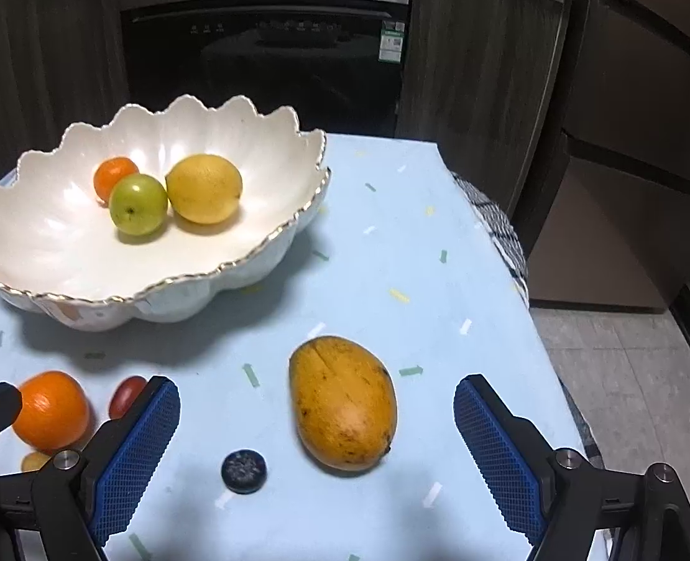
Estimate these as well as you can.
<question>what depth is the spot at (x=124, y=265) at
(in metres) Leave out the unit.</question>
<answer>0.247</answer>
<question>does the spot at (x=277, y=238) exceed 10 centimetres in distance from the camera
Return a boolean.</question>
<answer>True</answer>
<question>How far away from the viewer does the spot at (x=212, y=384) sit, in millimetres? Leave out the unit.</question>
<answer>197</answer>
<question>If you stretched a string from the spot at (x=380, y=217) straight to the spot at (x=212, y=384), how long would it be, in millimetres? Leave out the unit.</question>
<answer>197</answer>
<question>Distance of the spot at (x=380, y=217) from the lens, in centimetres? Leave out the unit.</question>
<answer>32.4</answer>
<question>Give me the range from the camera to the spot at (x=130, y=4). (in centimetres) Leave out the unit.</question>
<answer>53.7</answer>
